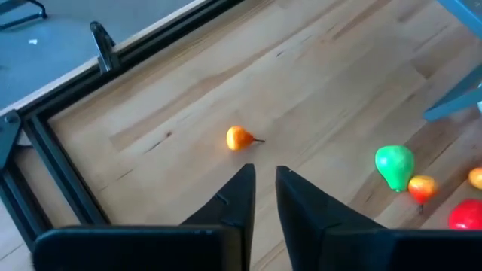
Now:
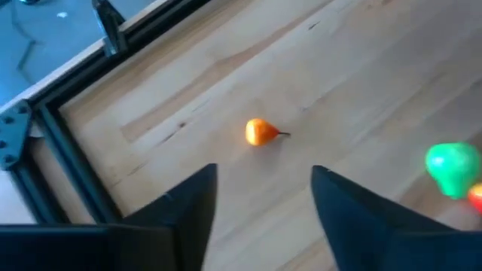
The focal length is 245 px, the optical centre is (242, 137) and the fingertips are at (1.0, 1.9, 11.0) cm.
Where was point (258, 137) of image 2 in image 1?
[237, 142]
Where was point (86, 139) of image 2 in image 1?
[75, 148]
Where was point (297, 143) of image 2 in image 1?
[270, 148]
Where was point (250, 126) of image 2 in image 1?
[230, 132]
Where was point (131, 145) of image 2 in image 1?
[119, 153]
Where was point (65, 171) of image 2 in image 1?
[54, 177]
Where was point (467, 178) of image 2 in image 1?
[406, 173]
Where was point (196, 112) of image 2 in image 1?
[181, 123]
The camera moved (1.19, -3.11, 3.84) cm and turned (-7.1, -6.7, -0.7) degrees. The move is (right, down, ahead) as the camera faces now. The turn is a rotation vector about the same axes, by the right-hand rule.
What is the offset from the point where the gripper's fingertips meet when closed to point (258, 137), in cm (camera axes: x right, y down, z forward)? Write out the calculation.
In image 1: (237, 142)
Lens distortion: small
Without the rotation = (237, 142) rotated by (7.1, 6.7, 0.7) degrees = (266, 112)
Parallax in y = 112 − 137 = -25 px
Pixels from centre = 112 − 137 = -25 px
Depth = (focal length × move down − pixels from centre × move ahead) / parallax = (245 × (-3.11) − (-25) × 3.84) / (-25) = (-761.95 − (-96)) / (-25) = -665.95 / (-25) = 26.6 cm
Right of the camera = (x − centre x) × depth / focal length = (258 − 242) × 26.6 / 245 = 1.7 cm
Down from the camera = (y − centre y) × depth / focal length = (137 − 137) × 26.6 / 245 = 0.0 cm
Offset = (right, down, depth) − fingertips = (1.7, 0.0, 26.6) − (1.0, 1.9, 11.0) = (0.7, -1.9, 15.6) cm
Would closing now pinch that exact spot? no
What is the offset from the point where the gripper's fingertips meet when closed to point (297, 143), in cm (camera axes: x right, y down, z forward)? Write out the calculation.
In image 1: (270, 148)
Lens distortion: small
Without the rotation = (270, 148) rotated by (7.1, 6.7, 0.7) degrees = (300, 118)
Parallax in y = 118 − 143 = -25 px
Pixels from centre = 118 − 137 = -19 px
Depth = (focal length × move down − pixels from centre × move ahead) / parallax = (245 × (-3.11) − (-19) × 3.84) / (-25) = (-761.95 − (-72.96)) / (-25) = -688.99 / (-25) = 27.6 cm
Right of the camera = (x − centre x) × depth / focal length = (297 − 242) × 27.6 / 245 = 6.2 cm
Down from the camera = (y − centre y) × depth / focal length = (143 − 137) × 27.6 / 245 = 0.7 cm
Offset = (right, down, depth) − fingertips = (6.2, 0.7, 27.6) − (1.0, 1.9, 11.0) = (5.2, -1.2, 16.6) cm
Would closing now pinch that exact spot? no
